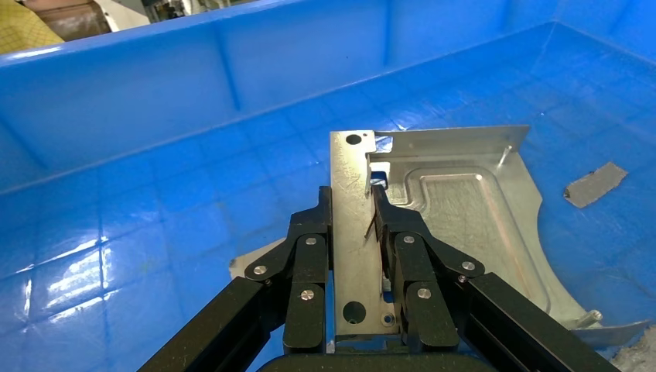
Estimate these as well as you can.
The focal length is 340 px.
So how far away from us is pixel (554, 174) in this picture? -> 30.1 cm, roughly.
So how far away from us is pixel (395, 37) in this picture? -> 39.0 cm, roughly.
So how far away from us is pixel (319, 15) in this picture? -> 33.0 cm, roughly.
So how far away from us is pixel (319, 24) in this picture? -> 33.7 cm, roughly.
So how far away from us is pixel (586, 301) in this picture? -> 22.4 cm, roughly.
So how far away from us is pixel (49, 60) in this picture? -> 25.7 cm, roughly.
